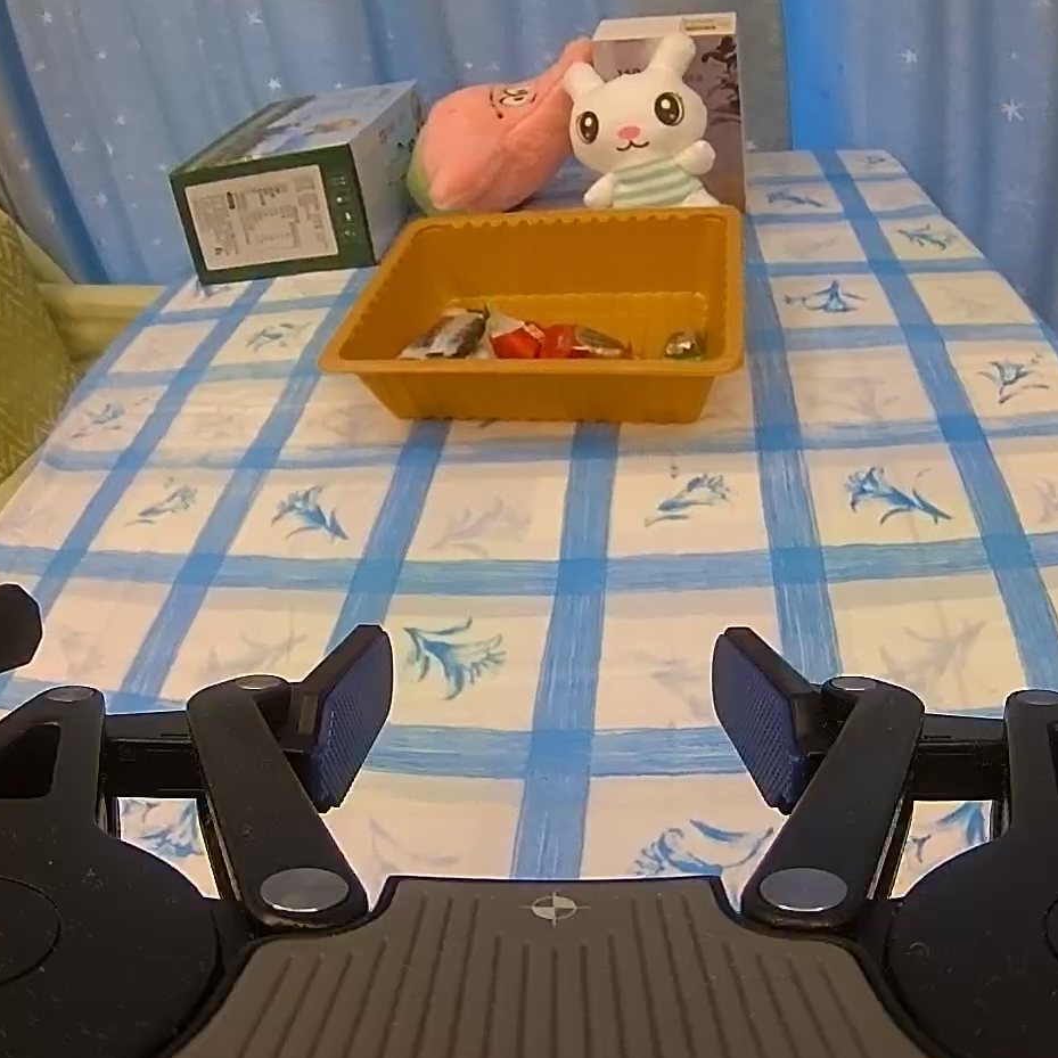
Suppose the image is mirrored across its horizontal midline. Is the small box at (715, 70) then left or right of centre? right
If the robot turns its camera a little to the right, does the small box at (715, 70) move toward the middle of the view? yes
